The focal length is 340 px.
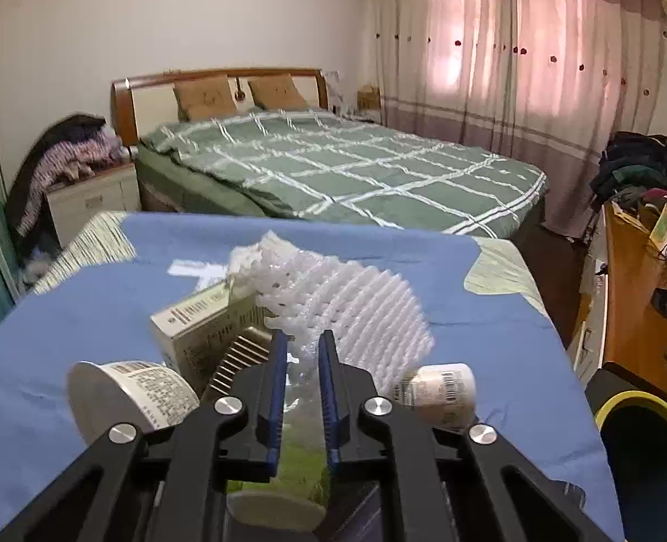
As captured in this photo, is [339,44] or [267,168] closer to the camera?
[267,168]

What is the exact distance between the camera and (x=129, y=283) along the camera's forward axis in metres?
0.335

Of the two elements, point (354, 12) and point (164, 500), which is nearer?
point (164, 500)

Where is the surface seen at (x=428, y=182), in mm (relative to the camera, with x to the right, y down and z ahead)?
(400, -363, 1338)

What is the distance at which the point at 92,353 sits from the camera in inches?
9.61

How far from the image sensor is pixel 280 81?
8.031 feet

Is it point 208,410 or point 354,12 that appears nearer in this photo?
point 208,410

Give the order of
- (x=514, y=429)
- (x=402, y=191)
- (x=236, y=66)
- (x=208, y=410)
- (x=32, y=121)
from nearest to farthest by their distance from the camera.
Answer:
(x=208, y=410), (x=514, y=429), (x=402, y=191), (x=32, y=121), (x=236, y=66)

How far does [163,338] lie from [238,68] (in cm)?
271.4

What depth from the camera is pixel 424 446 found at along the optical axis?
0.213 ft

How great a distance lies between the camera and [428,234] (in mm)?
430

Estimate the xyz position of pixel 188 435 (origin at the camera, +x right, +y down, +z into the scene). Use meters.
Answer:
(-0.031, 0.037, 0.064)

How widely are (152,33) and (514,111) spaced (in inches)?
114.78

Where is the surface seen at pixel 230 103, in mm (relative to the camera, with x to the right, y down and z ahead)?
(-729, -1211, 2161)

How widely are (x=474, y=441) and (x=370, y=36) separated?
3.847m

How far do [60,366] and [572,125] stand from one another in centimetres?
312.8

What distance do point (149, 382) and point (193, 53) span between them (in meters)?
2.619

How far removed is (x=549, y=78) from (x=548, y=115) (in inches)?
12.97

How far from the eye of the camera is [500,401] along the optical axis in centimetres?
24.0

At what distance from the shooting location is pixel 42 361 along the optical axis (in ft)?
0.721

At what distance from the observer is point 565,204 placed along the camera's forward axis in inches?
89.81

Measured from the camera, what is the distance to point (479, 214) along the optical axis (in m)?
1.054

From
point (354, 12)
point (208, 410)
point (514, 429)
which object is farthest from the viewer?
point (354, 12)
